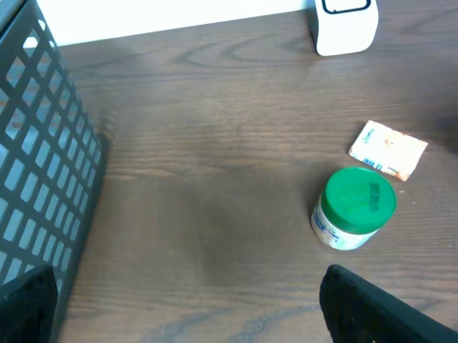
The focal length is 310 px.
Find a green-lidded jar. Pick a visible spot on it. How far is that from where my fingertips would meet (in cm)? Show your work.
Where the fingertips would meet: pixel (184, 281), depth ≈ 9.5 cm
Green-lidded jar: pixel (354, 209), depth ≈ 30.3 cm
Ahead = object depth - fingertip depth = 30.3 - 9.5 = 20.8 cm
Right of the fingertips ≈ 16.6 cm
Down from the fingertips ≈ 0.3 cm
Straight-line distance = √(ahead² + right² + down²) = √(20.8² + 16.6² + 0.3²) = 26.6 cm
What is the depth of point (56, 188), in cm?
32.5
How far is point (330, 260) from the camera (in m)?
0.360
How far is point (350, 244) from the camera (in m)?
0.337
